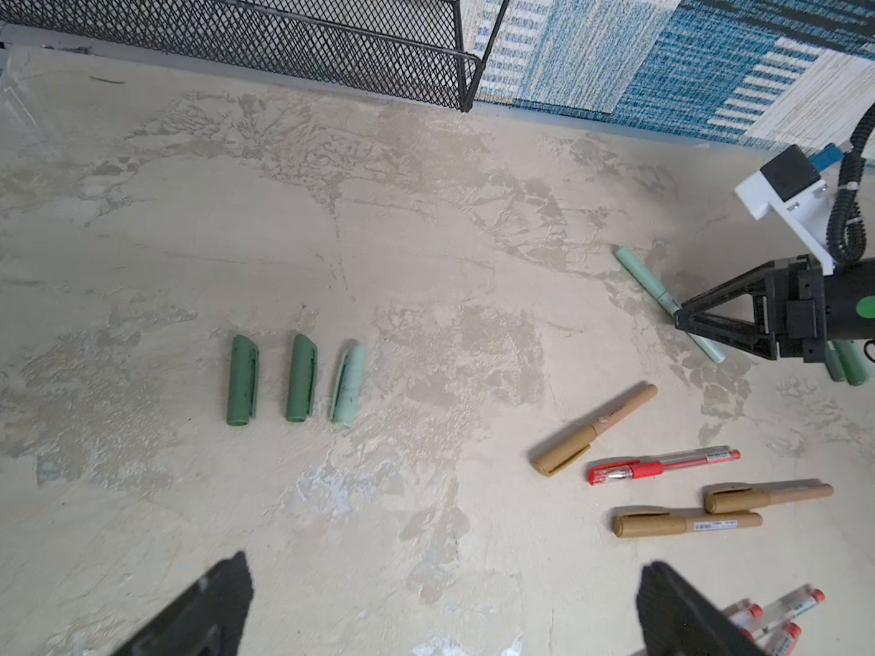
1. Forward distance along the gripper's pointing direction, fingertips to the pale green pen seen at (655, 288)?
That'd be 13 in.
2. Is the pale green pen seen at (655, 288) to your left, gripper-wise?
no
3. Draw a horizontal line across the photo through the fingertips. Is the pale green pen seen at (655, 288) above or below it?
In the photo, the pale green pen seen at (655, 288) is above the fingertips.
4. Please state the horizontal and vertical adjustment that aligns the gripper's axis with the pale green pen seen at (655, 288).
Move the gripper 8 in right and 2 in down.
